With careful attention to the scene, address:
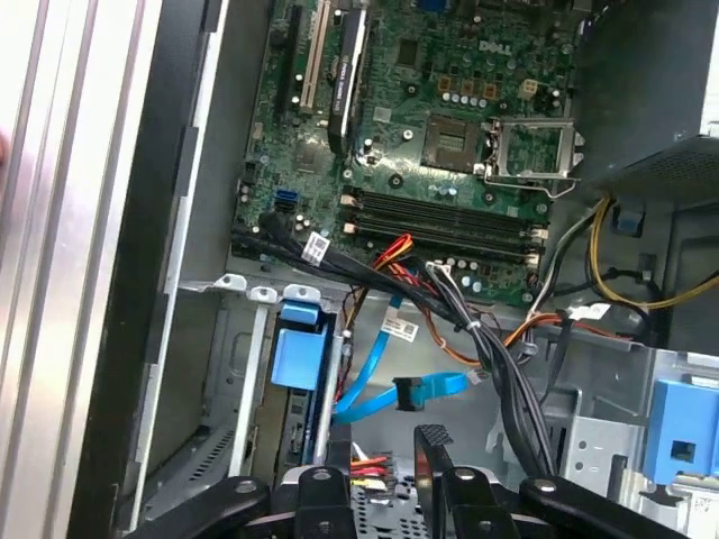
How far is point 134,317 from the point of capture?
19.4 cm

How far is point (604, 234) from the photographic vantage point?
367mm

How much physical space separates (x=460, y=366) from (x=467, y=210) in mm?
128

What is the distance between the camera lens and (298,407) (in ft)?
0.71

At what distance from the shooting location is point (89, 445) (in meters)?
0.19

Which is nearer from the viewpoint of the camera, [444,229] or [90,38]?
[444,229]

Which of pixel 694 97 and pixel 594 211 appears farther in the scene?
pixel 594 211

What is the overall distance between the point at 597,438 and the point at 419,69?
293mm

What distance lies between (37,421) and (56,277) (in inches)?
4.75

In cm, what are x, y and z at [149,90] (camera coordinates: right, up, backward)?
(-9.1, 8.1, -19.5)

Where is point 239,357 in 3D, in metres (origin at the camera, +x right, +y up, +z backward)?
(-0.096, -0.068, -0.365)

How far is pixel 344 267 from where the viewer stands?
28.0cm

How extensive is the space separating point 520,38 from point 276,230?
0.26 m

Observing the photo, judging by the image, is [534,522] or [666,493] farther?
[666,493]

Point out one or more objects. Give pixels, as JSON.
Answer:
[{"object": "blue cable", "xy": [363, 404]}]

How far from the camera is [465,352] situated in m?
0.36

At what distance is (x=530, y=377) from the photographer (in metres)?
0.33

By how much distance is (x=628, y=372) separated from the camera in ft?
0.75
